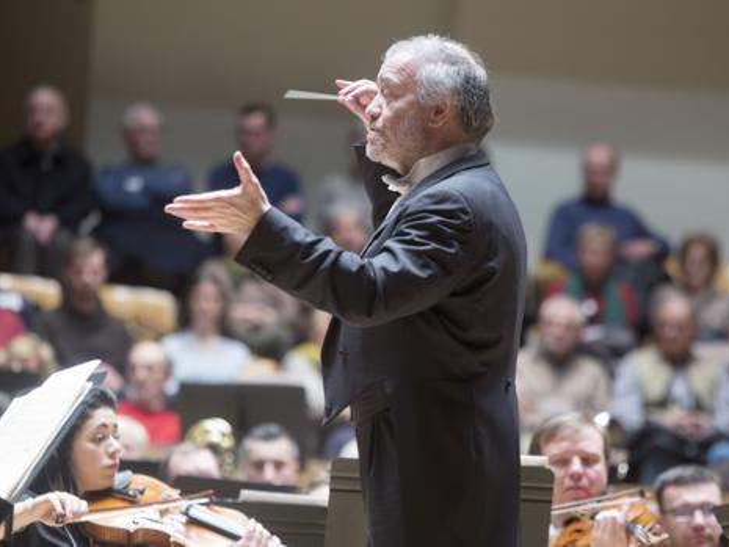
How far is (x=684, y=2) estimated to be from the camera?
72.9 feet

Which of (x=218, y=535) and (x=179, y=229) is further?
(x=179, y=229)

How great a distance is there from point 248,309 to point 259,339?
273mm

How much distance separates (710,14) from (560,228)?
10.1 feet

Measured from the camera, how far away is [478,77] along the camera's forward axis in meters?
6.67

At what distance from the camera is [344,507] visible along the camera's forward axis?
7.82m

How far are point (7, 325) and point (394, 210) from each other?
9.66 meters

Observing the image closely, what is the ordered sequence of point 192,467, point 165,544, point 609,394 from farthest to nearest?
point 609,394
point 192,467
point 165,544

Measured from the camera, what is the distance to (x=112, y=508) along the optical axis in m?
8.30

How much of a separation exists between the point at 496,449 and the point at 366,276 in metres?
0.56

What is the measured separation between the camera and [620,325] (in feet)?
60.5

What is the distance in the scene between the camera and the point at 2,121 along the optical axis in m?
22.3

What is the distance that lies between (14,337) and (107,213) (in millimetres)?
2962

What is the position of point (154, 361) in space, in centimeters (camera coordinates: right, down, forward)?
(-94, 39, 1503)

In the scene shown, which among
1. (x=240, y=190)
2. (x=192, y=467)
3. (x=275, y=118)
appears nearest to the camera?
(x=240, y=190)

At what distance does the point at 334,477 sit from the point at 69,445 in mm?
1029

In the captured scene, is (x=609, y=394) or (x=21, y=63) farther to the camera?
(x=21, y=63)

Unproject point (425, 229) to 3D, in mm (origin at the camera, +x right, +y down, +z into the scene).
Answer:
(116, -83, 6372)

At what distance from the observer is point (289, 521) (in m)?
8.60

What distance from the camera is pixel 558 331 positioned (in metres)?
16.6

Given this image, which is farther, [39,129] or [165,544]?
[39,129]

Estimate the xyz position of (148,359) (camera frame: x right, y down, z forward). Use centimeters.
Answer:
(-96, 38, 1500)

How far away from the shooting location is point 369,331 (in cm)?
654
